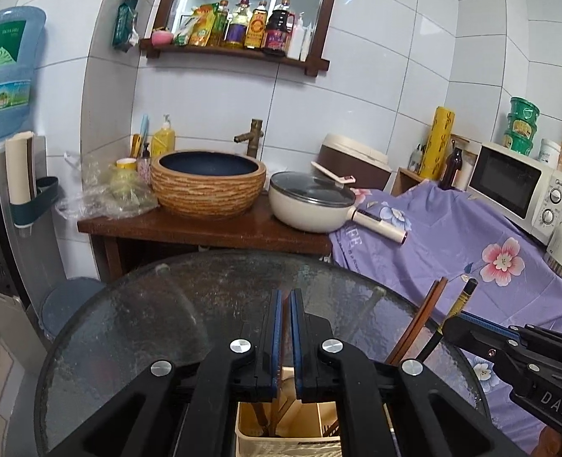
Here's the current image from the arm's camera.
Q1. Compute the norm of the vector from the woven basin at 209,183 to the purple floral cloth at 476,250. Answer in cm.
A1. approx 87.6 cm

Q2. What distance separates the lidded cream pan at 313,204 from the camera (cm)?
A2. Its depth is about 71.7 cm.

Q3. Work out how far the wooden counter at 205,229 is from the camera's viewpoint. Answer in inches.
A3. It's about 27.6 in away.

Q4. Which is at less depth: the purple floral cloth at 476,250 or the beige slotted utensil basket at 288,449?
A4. Closer: the beige slotted utensil basket

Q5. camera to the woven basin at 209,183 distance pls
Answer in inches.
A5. That's 25.9 in.

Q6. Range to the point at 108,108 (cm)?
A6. I'd estimate 66.7 cm.

